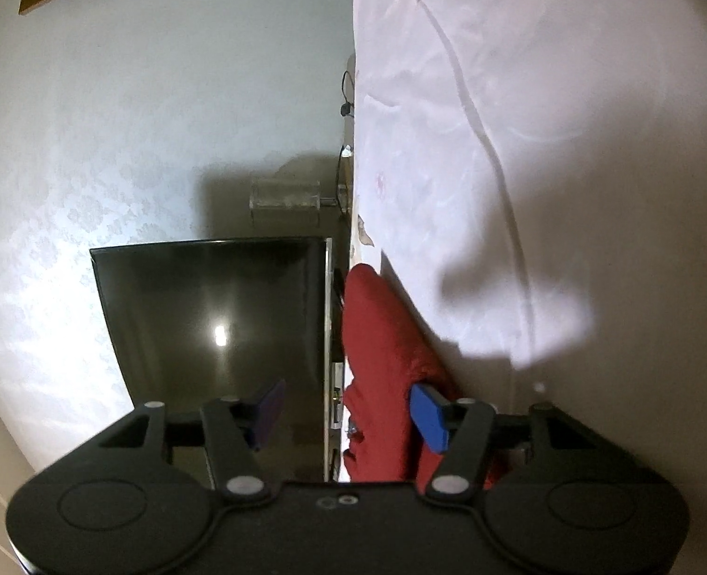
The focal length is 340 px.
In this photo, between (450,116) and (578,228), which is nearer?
(578,228)

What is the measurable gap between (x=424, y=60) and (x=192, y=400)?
1.115 meters

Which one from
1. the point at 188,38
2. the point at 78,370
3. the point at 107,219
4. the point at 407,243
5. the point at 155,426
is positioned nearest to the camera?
the point at 155,426

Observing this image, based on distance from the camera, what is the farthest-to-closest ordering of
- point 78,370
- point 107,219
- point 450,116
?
1. point 78,370
2. point 107,219
3. point 450,116

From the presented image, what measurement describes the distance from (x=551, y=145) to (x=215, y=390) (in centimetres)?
109.7

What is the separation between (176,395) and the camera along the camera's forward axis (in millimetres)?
978

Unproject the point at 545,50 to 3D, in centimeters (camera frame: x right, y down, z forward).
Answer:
(5.4, -6.7, 7.0)

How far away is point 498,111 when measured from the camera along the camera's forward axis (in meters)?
0.099

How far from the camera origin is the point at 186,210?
1019 mm

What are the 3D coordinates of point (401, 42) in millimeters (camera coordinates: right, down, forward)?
(32, -164, 190)

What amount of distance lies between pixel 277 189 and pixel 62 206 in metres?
0.823

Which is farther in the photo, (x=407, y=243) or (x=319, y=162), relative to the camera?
(x=319, y=162)

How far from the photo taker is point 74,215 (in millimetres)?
924

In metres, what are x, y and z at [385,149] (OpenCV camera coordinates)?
(0.023, -0.100, 0.238)

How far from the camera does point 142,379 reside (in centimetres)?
93.4

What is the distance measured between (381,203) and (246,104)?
91.0 cm

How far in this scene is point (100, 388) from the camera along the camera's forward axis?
1197 mm

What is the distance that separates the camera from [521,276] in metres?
0.102

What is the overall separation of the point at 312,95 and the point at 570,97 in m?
1.055

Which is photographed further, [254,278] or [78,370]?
[78,370]

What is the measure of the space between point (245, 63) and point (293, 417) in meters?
1.146

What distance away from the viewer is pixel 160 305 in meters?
0.858

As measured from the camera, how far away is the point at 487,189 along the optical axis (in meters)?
0.112
